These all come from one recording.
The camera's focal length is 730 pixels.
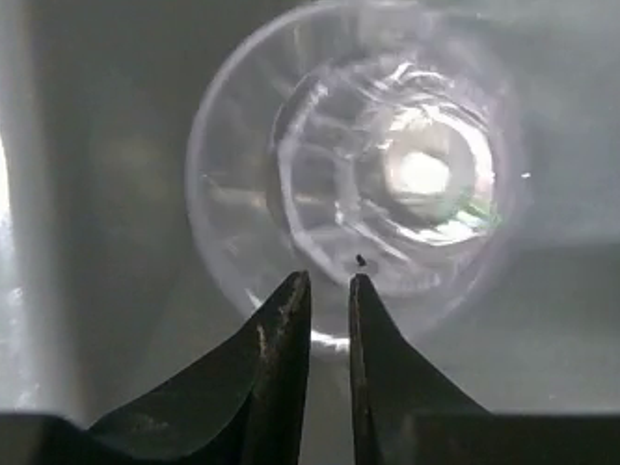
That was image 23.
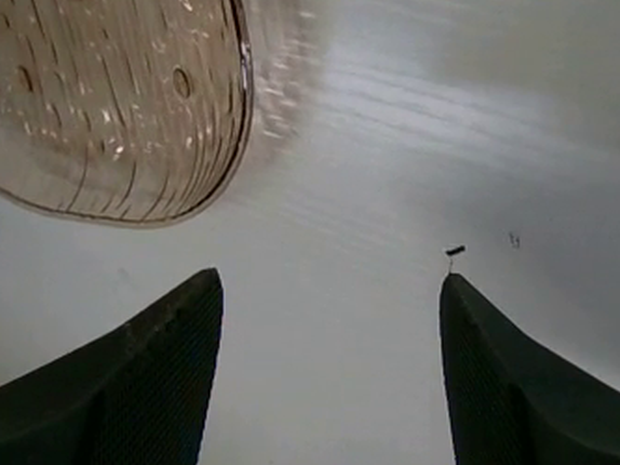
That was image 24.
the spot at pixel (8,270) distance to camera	30.9 cm
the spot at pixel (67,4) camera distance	22.0 cm
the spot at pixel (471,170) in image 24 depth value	18.4 cm
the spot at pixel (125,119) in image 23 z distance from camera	17.0 cm
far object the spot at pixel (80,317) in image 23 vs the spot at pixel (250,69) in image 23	The spot at pixel (250,69) in image 23
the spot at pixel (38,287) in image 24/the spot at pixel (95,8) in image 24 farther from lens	The spot at pixel (38,287) in image 24
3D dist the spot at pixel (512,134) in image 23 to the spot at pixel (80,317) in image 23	16.1 cm
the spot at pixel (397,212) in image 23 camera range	26.6 cm
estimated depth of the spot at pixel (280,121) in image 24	20.5 cm
